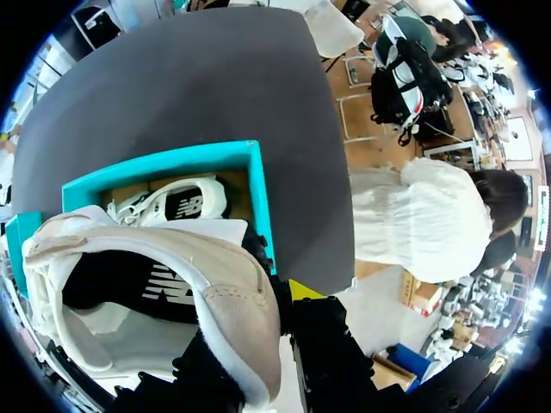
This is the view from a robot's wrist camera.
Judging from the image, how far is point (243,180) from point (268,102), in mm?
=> 191 mm
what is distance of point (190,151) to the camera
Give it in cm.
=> 20.7 cm
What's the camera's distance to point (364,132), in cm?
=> 127.5 cm
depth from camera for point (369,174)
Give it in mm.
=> 723 mm
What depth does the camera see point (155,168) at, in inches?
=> 9.3 in
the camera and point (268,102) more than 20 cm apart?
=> yes
